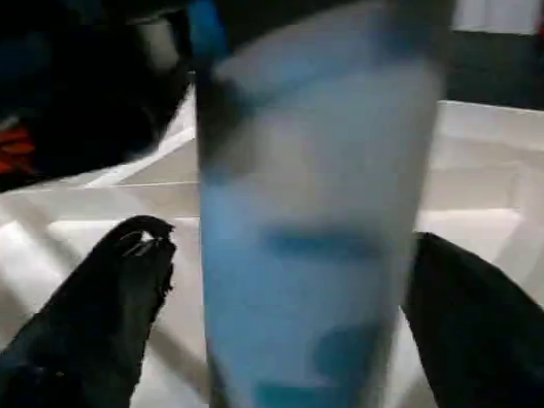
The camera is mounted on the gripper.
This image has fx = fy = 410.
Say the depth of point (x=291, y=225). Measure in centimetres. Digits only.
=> 6.5
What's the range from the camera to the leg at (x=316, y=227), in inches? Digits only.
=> 2.6
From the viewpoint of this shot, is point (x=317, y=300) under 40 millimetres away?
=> Nope.
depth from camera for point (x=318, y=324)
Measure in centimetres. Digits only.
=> 7.0
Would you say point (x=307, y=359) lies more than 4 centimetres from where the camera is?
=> Yep.
